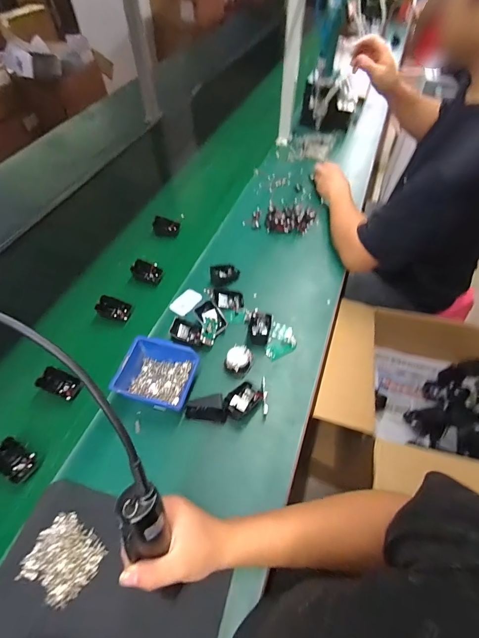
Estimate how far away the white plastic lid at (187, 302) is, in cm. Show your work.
Opposite edges: (174, 313), (197, 292)
Real size ~ 7.0 cm
Apparent size = sqrt((197 - 174)**2 + (313 - 292)**2) = 31 px
Focal length ~ 330 px
Depth = focal length * real size / apparent size = 330 * 7.0 / 31 = 74.5 cm
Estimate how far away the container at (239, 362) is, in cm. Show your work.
Opposite edges: (238, 345), (238, 375)
Real size ~ 5.8 cm
Apparent size = 375 - 345 = 30 px
Depth = focal length * real size / apparent size = 330 * 5.8 / 30 = 63.8 cm
